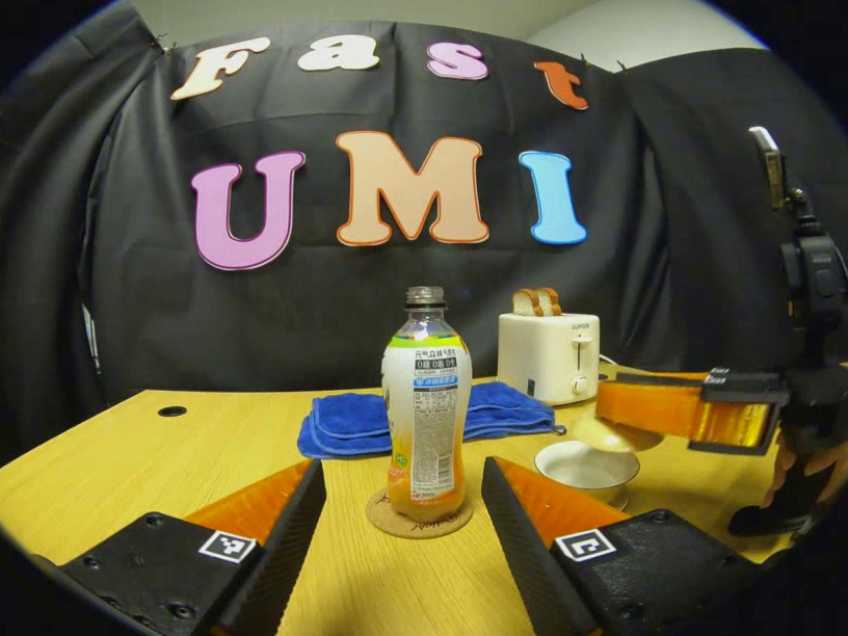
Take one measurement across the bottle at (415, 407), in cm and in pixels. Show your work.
Physical size ≈ 5.1 cm
Edge pixels: (386, 407), (468, 408)
Apparent size = √((468 − 386)² + (408 − 407)²) = 82 px
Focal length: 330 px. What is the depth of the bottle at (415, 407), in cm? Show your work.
Depth = focal length × physical size / apparent size = 330 × 5.1 / 82 = 20.5 cm
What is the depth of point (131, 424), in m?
0.347
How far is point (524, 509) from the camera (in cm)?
9.1
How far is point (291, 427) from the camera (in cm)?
41.7
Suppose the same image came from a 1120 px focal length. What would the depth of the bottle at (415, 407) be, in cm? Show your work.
Depth = focal length × physical size / apparent size = 1120 × 5.1 / 82 = 69.7 cm
